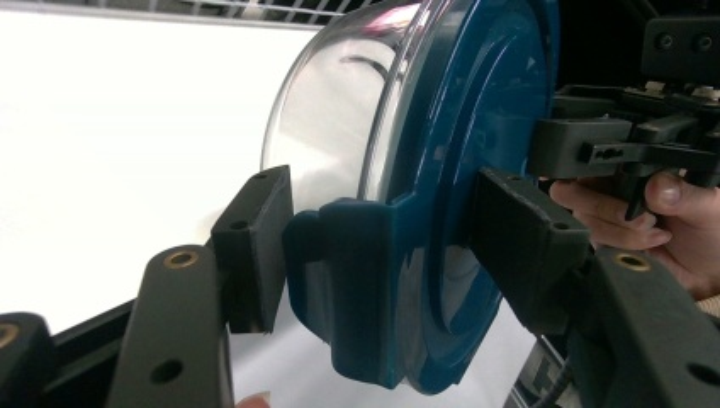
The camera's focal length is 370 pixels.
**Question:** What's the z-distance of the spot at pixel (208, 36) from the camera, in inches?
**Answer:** roughly 20.3 inches

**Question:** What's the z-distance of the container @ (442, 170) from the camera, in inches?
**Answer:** roughly 3.7 inches

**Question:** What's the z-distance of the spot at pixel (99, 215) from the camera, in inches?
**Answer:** roughly 12.4 inches

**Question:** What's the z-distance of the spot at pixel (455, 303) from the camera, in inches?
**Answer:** roughly 4.8 inches

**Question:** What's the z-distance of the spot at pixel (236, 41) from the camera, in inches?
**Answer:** roughly 21.7 inches

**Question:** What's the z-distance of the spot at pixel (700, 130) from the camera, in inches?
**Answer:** roughly 7.2 inches

